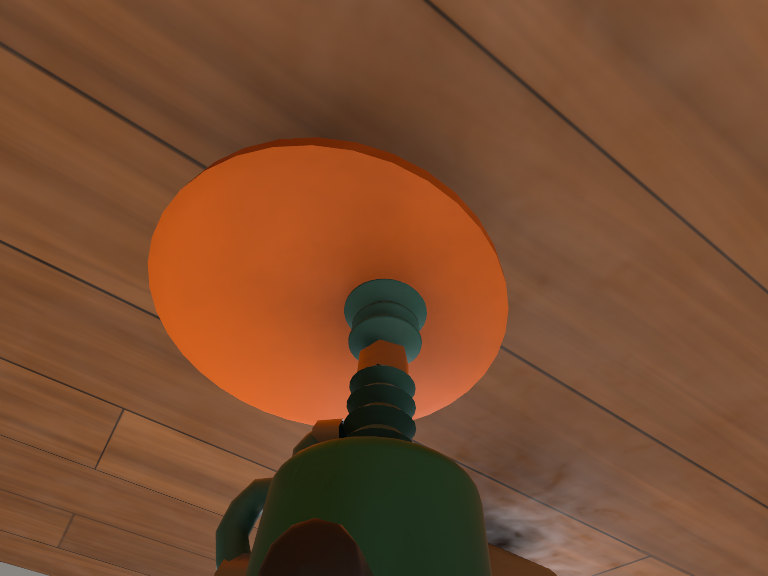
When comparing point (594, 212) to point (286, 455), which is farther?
point (286, 455)

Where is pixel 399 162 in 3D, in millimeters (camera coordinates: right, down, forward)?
(4, -30, 102)

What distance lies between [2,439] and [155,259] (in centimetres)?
42.1

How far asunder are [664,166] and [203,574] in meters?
0.668

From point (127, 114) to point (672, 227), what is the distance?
0.277m

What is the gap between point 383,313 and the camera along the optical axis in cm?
11.3

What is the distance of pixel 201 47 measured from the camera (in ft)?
0.602

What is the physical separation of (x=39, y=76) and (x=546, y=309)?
286mm

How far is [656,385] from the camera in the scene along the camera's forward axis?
283 mm

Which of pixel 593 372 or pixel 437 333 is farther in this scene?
pixel 593 372

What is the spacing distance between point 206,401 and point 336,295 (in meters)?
0.260

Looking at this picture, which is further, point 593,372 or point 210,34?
point 593,372

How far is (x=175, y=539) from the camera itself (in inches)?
19.38

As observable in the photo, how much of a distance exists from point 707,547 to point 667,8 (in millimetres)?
477

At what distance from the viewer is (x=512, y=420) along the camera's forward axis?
31.6cm

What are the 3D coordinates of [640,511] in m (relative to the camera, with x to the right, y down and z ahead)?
(0.230, 0.200, 0.377)

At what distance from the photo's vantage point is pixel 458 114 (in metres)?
0.191

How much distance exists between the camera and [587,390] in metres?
0.291

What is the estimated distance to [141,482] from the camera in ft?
1.371

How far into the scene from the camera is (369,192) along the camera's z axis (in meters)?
0.103

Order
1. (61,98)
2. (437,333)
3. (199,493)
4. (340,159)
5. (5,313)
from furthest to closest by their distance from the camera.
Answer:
(199,493) > (5,313) > (61,98) > (437,333) > (340,159)

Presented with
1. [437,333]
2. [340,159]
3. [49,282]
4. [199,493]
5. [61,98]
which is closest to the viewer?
[340,159]

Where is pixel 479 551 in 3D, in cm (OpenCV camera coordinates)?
(1.4, 4.0, 6.3)
